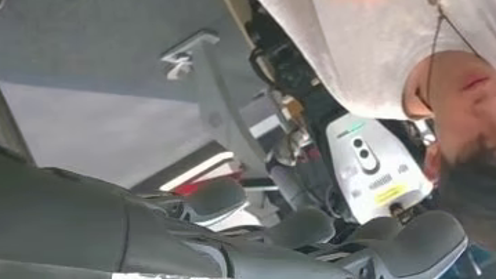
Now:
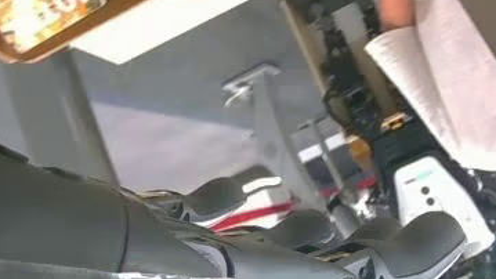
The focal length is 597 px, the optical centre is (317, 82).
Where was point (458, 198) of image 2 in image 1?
[392, 149]
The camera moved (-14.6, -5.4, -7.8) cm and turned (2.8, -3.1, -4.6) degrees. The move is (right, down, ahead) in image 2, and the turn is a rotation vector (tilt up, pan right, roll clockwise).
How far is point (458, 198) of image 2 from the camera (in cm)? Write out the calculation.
In image 1: (392, 149)
Lens distortion: small
Corrected for the turn = (392, 149) rotated by (-2.8, 3.1, 4.6) degrees = (419, 187)
Parallax in x = 419 − 458 = -39 px
Pixels from centre = 419 − 317 = 102 px
Depth = (focal length × move right − pixels from centre × move ahead) ÷ parallax = (597 × (-14.6) − 102 × (-7.8)) ÷ (-39) = (-8716.2 − (-795.6)) ÷ (-39) = -7920.6 ÷ (-39) = 203.1 cm
